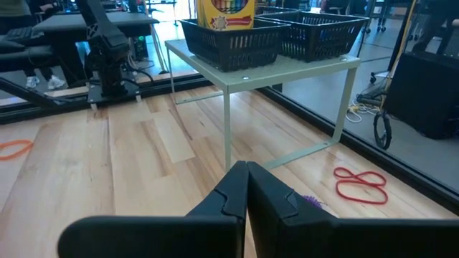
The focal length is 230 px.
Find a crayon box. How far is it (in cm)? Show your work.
Position in the image: (224, 14)
Opposite edges: (197, 15), (253, 15)
Apparent span = 253 − 197 = 56 px
Physical span ≈ 8.2 cm
Depth = focal length × physical span / apparent span = 230 × 8.2 / 56 = 33.7 cm
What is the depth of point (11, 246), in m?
0.27
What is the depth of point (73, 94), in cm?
60.2
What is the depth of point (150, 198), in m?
0.32
